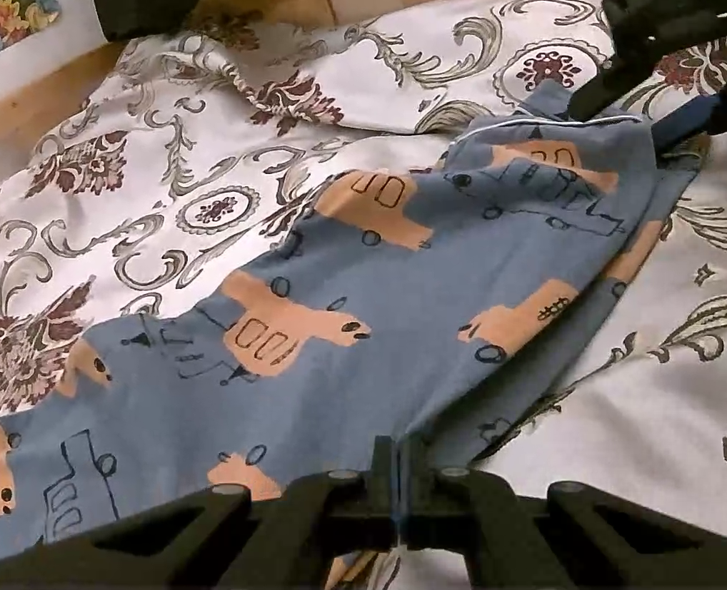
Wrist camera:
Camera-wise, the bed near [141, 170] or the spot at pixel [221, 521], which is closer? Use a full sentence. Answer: Between the bed near [141, 170] and the spot at pixel [221, 521], the one that comes first in depth is the spot at pixel [221, 521].
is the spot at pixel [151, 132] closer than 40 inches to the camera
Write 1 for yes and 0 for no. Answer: 1
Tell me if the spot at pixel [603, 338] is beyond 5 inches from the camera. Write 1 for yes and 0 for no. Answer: 1
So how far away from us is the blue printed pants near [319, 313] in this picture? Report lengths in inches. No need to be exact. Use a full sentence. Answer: The blue printed pants near [319, 313] is at a depth of 9 inches.
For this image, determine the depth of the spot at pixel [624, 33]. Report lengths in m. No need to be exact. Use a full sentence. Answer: The spot at pixel [624, 33] has a depth from the camera of 0.19 metres.
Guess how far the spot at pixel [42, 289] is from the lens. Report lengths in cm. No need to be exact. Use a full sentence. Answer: The spot at pixel [42, 289] has a depth from the camera of 44 centimetres.
